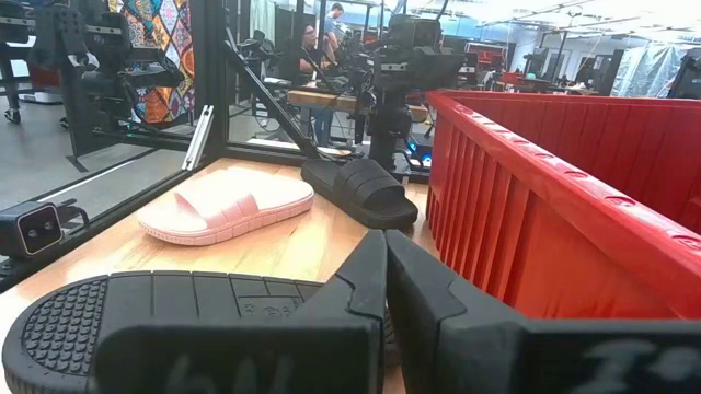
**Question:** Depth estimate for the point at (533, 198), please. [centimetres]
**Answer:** It's about 20.8 centimetres away.

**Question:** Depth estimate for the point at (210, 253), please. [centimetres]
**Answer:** It's about 43.7 centimetres away.

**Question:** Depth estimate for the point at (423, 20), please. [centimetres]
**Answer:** It's about 57.8 centimetres away.

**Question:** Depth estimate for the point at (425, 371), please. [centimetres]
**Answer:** It's about 6.9 centimetres away.

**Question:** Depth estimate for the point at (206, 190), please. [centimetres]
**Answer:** It's about 47.4 centimetres away.

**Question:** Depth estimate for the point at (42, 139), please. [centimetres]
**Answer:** It's about 352.7 centimetres away.

